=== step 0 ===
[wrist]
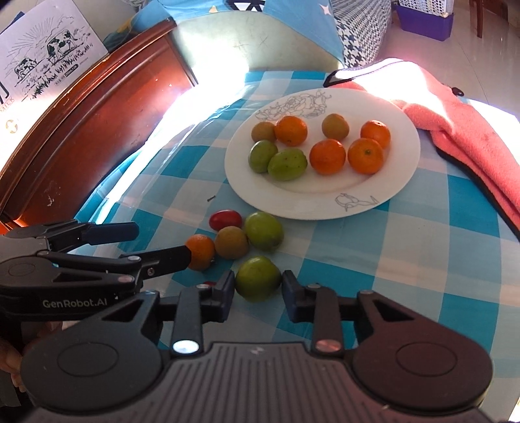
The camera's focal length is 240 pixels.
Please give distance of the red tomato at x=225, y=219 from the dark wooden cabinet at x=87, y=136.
30.2 cm

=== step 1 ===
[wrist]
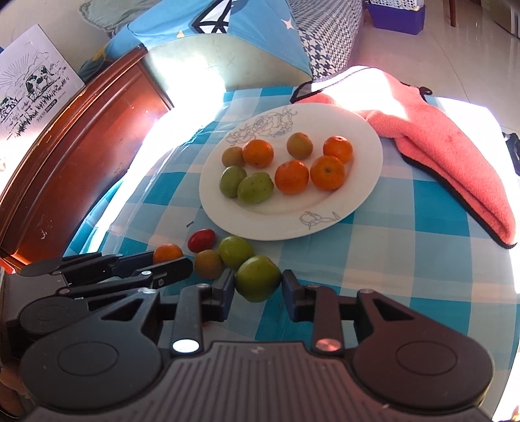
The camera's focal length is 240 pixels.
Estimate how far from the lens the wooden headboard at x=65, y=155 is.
30.5 cm

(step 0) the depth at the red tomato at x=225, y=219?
21.3 cm

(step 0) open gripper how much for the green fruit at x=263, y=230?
3.5 cm

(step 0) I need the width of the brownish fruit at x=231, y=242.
2.8 cm

